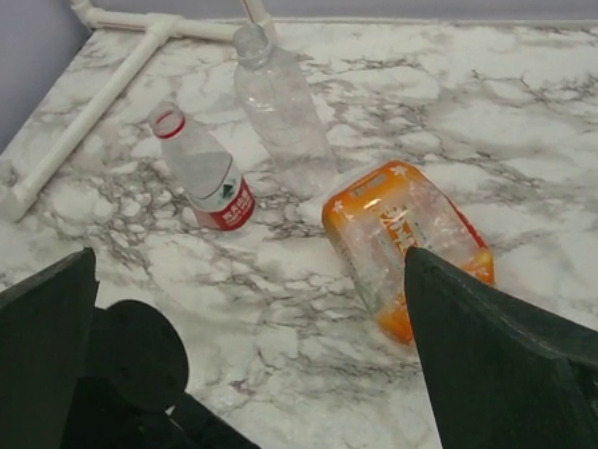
With y pointing up, when moving the mouse from the plain bottle at (271, 87) to the red-labelled bottle at (200, 163), is the vertical offset positive or negative?
1: negative
2: positive
-> 1
If y grows downward from the top of the photo, does the red-labelled bottle at (200, 163) have a bigger y than the plain bottle at (271, 87)?
1: no
2: yes
-> 2
If the red-labelled bottle at (200, 163) were nudged away from the picture's centre line, which way would it travel, left or right?
1: left
2: right
-> 1
Suppose the robot wants the red-labelled bottle at (200, 163) to leave its view as fast as possible. Should it rotate the camera right or left?
1: left
2: right
-> 2
